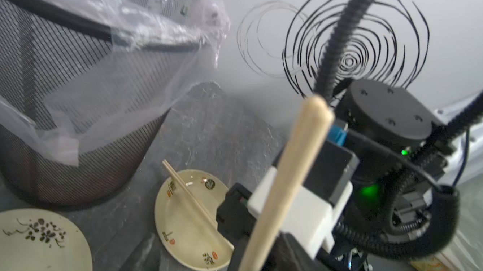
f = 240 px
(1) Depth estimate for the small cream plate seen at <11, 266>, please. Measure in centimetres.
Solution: 25.5
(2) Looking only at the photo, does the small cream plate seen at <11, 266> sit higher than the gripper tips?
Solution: no
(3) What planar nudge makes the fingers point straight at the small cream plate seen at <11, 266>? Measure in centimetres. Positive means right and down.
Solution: (-21.8, +17.1)
